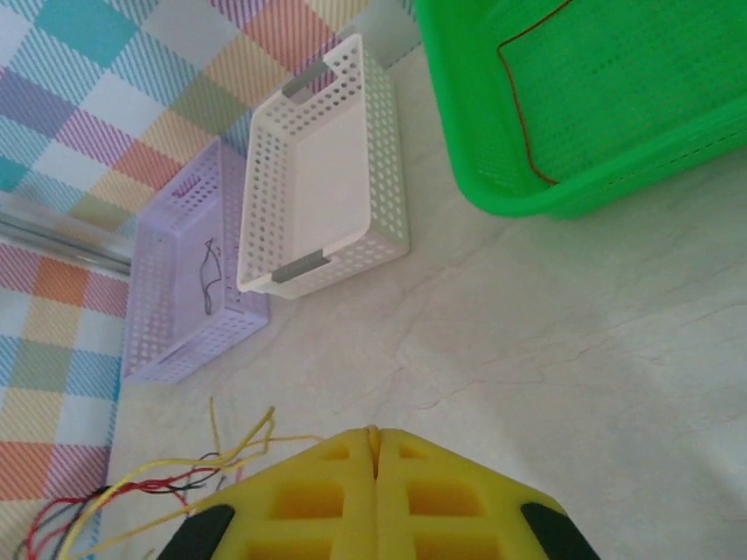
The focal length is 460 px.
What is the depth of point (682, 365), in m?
0.317
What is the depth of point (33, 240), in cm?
87.1
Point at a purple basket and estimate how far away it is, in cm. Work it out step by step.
Position in the image: (188, 312)
Edges: (193, 371), (211, 144)
Apparent size = sqrt((211 - 193)^2 + (371 - 144)^2) = 228 px
Physical size: about 36.3 cm
Depth = focal length * physical size / apparent size = 460 * 36.3 / 228 = 73.2 cm
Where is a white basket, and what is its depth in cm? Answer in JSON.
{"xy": [325, 212], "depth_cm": 62.0}
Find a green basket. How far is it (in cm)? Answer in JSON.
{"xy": [628, 90], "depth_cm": 40.1}
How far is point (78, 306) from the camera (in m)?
0.906
